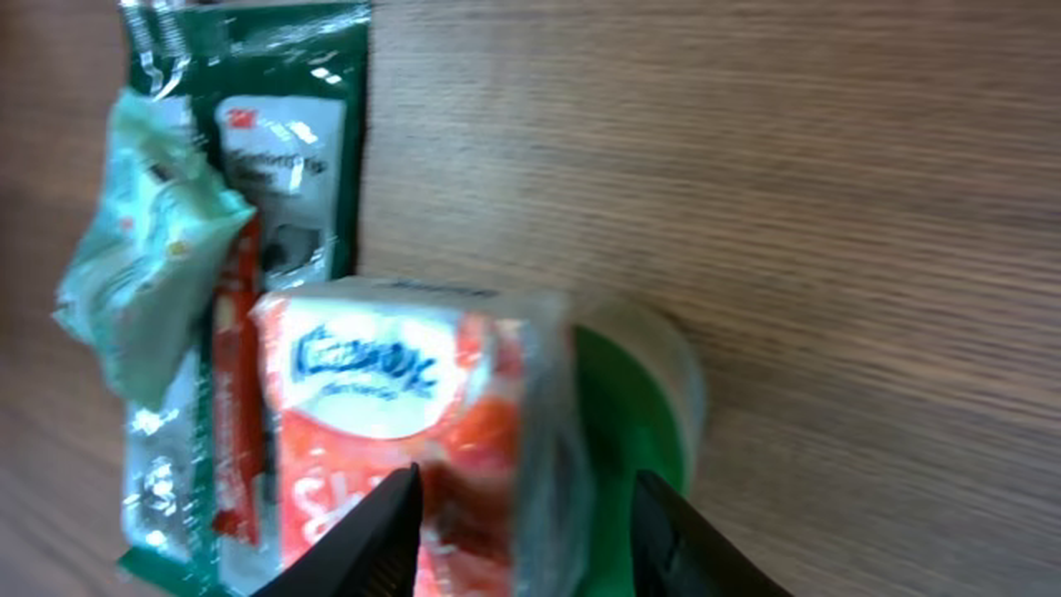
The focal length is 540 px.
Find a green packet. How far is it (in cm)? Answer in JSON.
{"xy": [249, 72], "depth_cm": 23.0}
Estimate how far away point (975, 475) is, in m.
0.15
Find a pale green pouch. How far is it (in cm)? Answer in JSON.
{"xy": [138, 282], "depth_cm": 20.2}
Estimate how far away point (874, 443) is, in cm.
16.1
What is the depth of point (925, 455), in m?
0.16
